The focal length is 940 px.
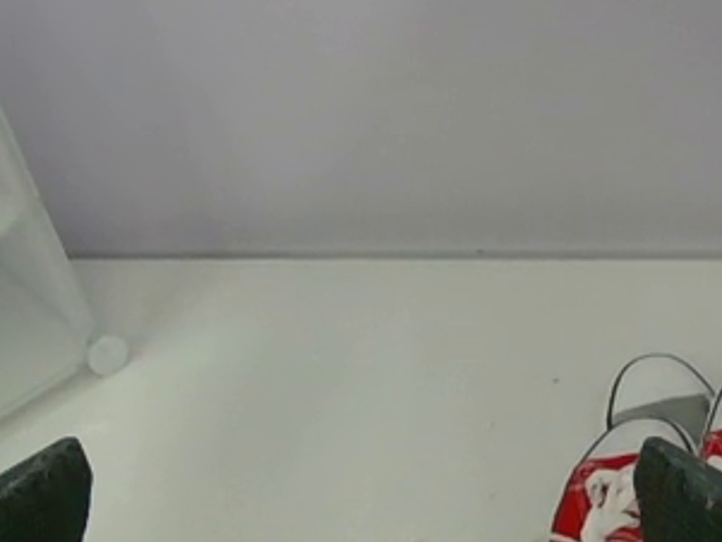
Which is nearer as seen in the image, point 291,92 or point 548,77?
point 548,77

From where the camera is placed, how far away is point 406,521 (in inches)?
25.01

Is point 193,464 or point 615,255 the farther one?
point 615,255

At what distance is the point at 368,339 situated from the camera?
2.628 feet

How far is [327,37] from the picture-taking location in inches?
31.92

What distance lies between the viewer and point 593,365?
2.402 feet

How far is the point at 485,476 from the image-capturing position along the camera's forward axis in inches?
25.94

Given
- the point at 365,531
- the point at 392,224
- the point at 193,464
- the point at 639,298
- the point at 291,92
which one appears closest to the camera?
the point at 365,531

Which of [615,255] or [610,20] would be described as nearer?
[610,20]

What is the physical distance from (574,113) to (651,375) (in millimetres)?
255

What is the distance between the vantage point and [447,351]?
0.772 meters

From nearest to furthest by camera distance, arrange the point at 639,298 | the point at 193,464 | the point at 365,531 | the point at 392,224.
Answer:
the point at 365,531 < the point at 193,464 < the point at 639,298 < the point at 392,224

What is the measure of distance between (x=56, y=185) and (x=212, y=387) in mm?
317

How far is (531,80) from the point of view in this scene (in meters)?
0.795

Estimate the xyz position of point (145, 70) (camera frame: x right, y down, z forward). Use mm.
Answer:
(-196, -181, 866)

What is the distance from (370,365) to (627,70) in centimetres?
32.0

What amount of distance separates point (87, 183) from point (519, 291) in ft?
1.463

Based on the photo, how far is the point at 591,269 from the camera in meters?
0.834

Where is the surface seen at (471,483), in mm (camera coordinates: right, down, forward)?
(78, 150, 655)

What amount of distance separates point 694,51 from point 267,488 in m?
0.477

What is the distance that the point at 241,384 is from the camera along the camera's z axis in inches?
30.56

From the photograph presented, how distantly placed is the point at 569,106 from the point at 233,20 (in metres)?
0.296

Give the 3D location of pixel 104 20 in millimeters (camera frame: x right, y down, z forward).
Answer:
(-227, -221, 844)
